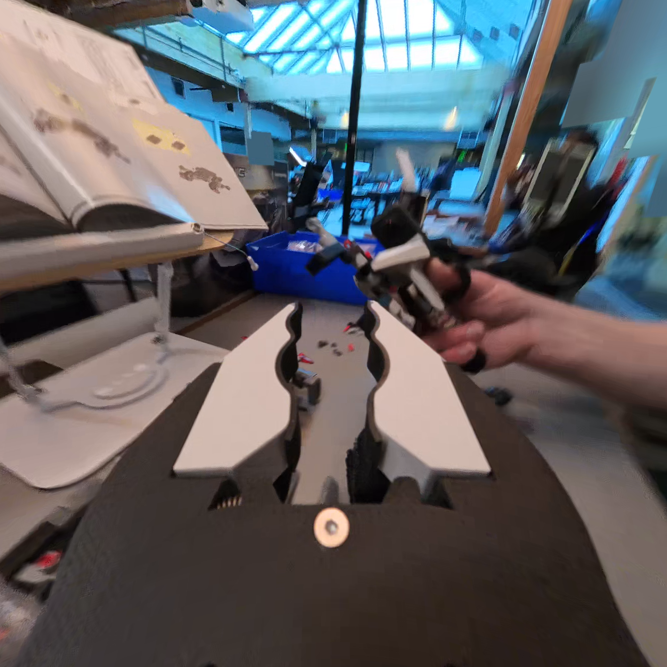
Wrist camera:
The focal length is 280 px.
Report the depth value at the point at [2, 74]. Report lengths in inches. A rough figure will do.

approx. 9 inches

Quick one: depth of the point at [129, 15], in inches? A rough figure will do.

approx. 155 inches

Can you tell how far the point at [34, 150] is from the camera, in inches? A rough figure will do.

approx. 9 inches

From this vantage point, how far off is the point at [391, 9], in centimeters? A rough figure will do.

approx. 442 centimeters

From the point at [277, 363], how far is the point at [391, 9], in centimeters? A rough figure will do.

approx. 676 centimeters

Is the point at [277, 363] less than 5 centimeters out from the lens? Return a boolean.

false

